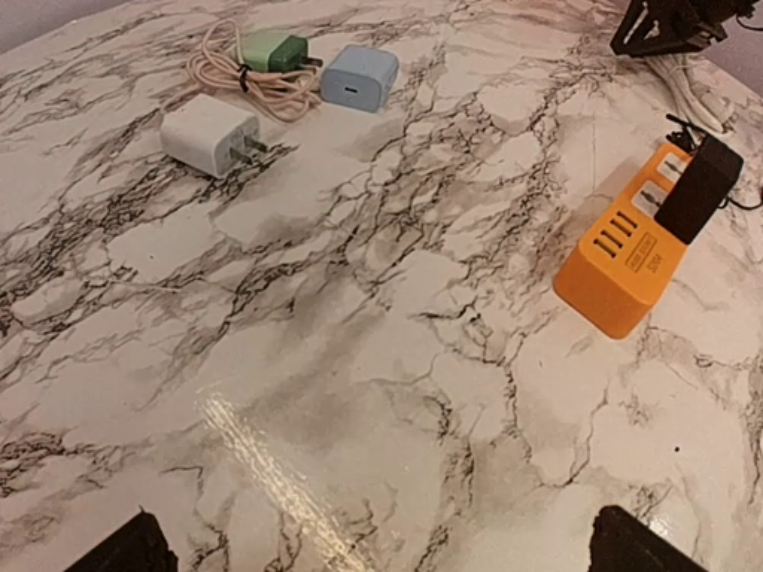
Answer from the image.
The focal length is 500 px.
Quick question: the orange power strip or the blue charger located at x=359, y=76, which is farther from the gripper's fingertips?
blue charger
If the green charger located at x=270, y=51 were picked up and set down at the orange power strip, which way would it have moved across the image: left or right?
right
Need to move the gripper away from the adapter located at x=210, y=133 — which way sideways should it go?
right
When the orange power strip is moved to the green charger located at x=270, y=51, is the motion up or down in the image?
up
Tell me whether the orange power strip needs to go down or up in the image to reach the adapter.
up
